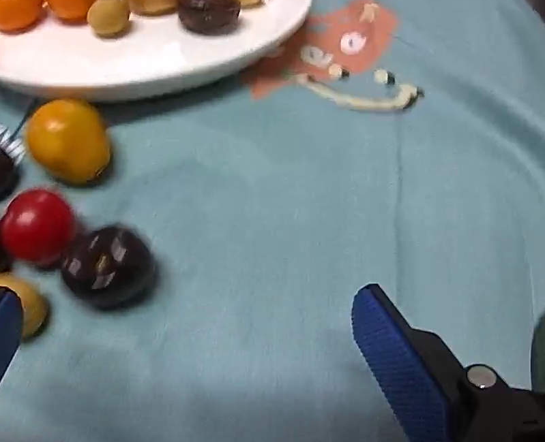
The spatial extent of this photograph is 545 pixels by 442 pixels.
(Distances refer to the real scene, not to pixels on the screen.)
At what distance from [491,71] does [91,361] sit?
28.1 cm

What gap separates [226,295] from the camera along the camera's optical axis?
160mm

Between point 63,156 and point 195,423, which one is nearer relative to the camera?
point 195,423

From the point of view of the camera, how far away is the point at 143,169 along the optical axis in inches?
7.35

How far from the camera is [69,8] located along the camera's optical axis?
228mm

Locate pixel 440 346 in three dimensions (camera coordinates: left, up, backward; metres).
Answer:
(-0.039, -0.029, -0.088)

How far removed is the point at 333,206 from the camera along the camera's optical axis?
7.31 inches

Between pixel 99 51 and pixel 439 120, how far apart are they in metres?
0.209

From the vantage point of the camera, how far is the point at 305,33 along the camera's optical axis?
268 mm

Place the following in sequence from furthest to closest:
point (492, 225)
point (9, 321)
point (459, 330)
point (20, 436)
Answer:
point (492, 225), point (459, 330), point (20, 436), point (9, 321)

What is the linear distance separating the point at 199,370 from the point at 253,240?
5.8 cm

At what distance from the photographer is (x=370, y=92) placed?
23.1cm

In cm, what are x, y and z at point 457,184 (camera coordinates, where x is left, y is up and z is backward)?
(-9.5, 1.6, -19.8)

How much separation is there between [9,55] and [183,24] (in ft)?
0.388

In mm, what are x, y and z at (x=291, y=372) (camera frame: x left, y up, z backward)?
(-9, -55, -145)

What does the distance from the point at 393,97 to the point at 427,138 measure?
3.5 cm

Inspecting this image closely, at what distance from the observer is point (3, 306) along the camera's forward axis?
3.46 inches

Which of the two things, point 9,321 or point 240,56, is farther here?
point 240,56

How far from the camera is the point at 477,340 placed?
15.6cm

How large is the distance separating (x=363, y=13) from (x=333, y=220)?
0.573 ft

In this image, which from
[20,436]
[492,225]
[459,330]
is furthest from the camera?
[492,225]

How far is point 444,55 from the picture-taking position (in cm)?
23.7
